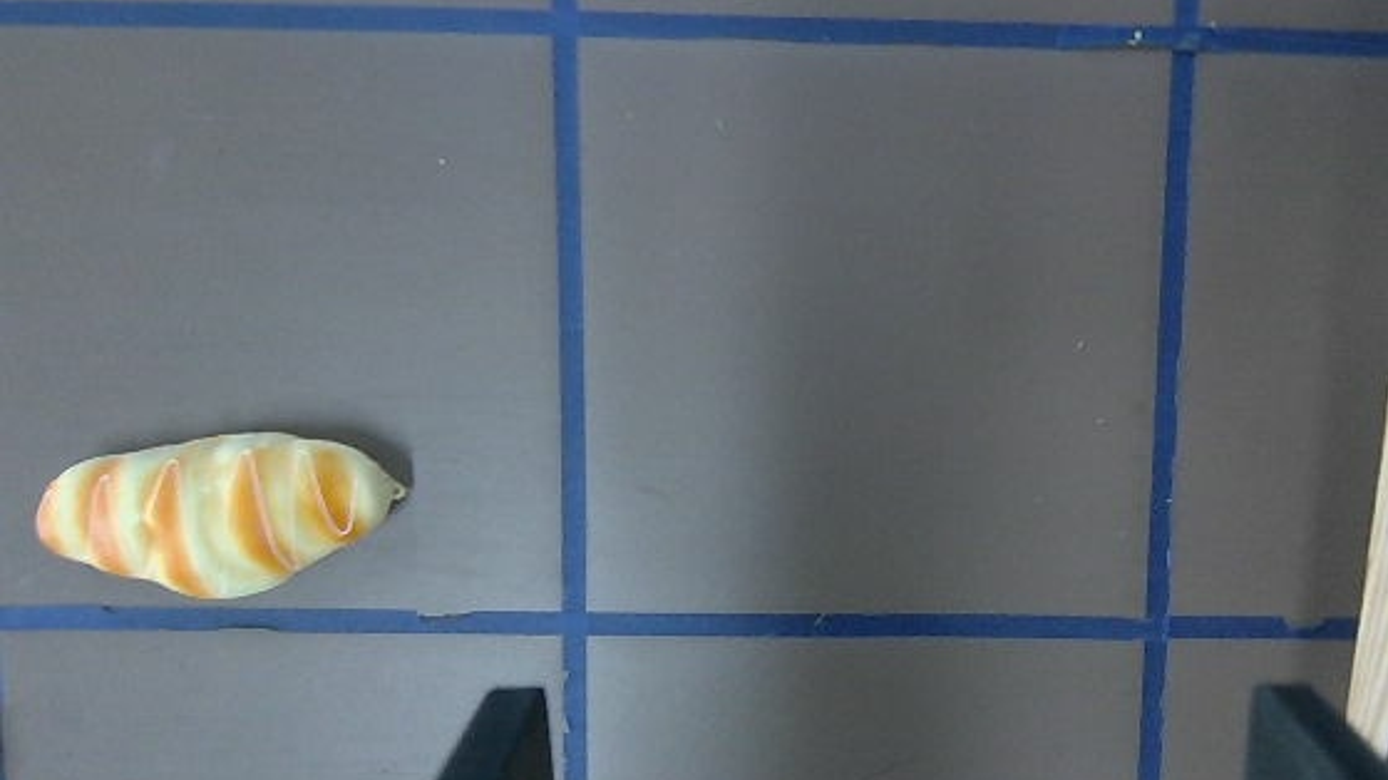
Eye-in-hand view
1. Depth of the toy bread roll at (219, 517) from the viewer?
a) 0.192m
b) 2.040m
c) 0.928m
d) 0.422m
d
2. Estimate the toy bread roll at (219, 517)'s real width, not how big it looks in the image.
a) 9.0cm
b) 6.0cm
b
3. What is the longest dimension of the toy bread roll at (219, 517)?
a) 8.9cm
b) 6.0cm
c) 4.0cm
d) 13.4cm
d
